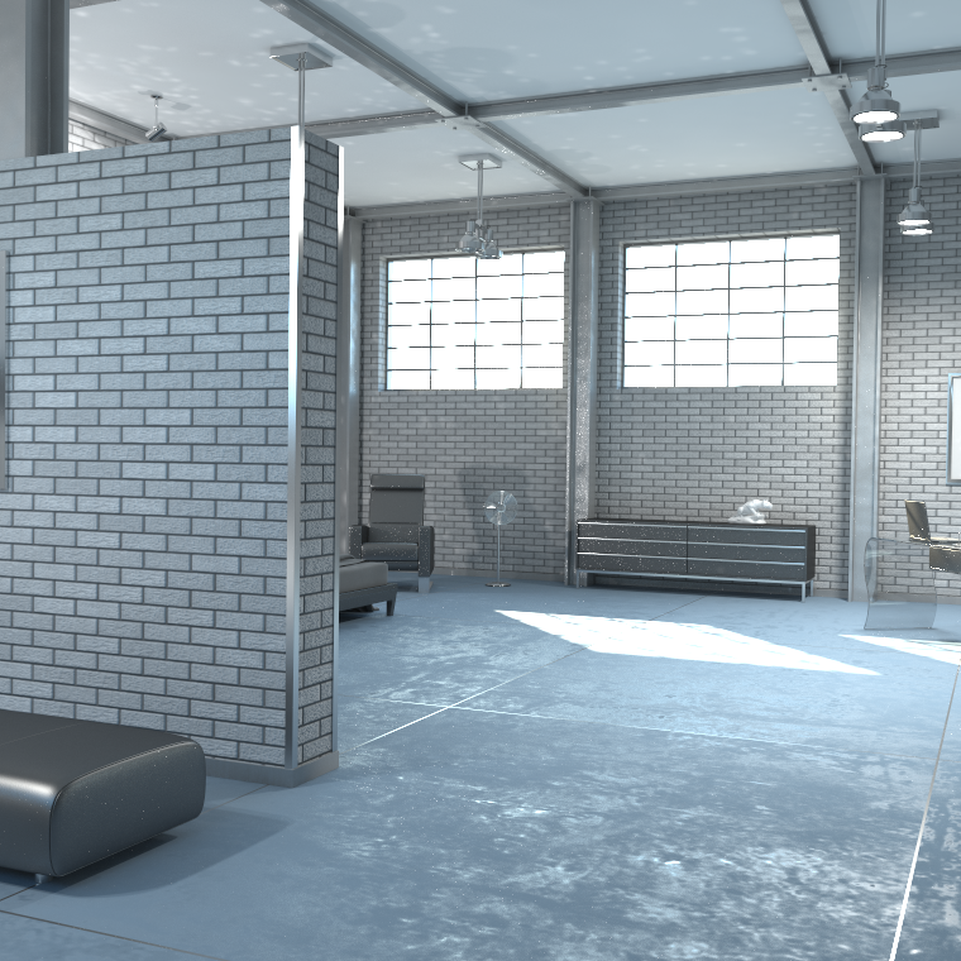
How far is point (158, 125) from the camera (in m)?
8.546
